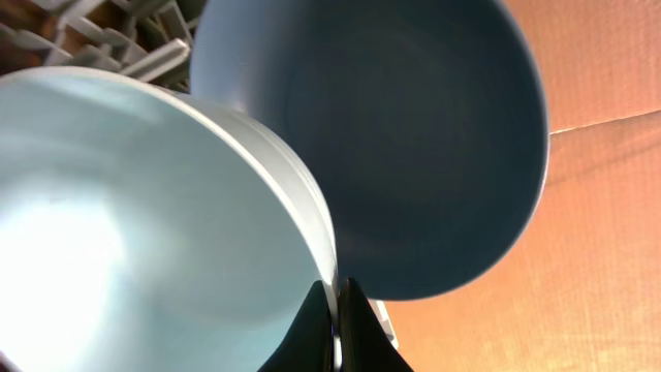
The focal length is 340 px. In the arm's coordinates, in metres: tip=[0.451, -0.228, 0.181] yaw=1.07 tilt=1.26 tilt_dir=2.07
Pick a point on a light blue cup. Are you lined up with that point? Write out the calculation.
Light blue cup: at (168, 241)
Spot straight below the gripper: (149, 322)
Gap right in the picture ≈ -0.011 m (as if seen from straight overhead; perspective puts the point's pixel right of the landing spot)
Gap up in the picture ≈ 0.027 m
Picture right, in the arm's axes = (cos(yaw), sin(yaw)) = (cos(1.07), sin(1.07)) = (0.480, 0.877)
Picture up, in the arm's axes = (-sin(yaw), cos(yaw)) = (-0.877, 0.480)
Move = gap right · picture right + gap up · picture up = -0.011 · (0.480, 0.877) + 0.027 · (-0.877, 0.480) = (-0.029, 0.003) m
Goal = tip + move = (0.451, -0.228) + (-0.029, 0.003) = (0.422, -0.225) m
Length of the move = √((-0.029)² + 0.003²) = 0.029 m
Lined up (within 0.02 m)? 0.029 ≥ 0.02, so no
